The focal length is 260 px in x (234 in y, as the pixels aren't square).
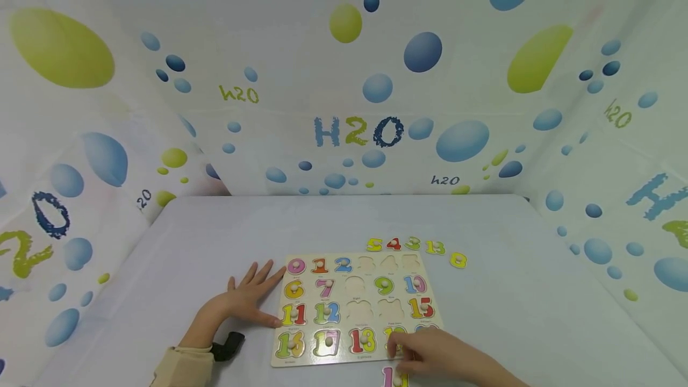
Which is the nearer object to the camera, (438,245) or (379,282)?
(379,282)

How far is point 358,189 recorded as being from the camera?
2.389 ft

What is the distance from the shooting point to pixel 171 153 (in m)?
0.630

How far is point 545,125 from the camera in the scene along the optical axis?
648 millimetres

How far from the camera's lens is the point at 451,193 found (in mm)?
771

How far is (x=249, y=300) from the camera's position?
0.431 meters

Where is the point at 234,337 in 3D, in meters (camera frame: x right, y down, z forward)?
(-0.188, 0.259, 0.414)

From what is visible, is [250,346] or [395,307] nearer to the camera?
[250,346]

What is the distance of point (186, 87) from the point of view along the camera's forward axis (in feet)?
1.571

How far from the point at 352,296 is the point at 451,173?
45.0 centimetres

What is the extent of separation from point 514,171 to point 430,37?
51.9 centimetres

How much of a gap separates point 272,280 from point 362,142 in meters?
0.381

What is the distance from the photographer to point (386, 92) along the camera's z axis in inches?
19.87

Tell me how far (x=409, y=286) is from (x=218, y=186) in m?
0.581

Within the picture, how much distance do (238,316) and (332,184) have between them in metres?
0.409

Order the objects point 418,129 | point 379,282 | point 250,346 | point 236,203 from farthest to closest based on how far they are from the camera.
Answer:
point 236,203, point 418,129, point 379,282, point 250,346

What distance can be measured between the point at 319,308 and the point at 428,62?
1.761 feet

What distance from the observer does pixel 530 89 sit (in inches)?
20.70

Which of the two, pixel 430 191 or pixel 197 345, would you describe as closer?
pixel 197 345

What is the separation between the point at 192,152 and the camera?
0.656 metres

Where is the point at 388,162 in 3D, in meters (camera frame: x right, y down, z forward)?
(0.095, -0.086, 0.654)

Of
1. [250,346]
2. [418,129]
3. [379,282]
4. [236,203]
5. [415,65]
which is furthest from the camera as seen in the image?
[236,203]

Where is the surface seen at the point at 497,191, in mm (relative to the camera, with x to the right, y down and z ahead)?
(449, -5, 792)
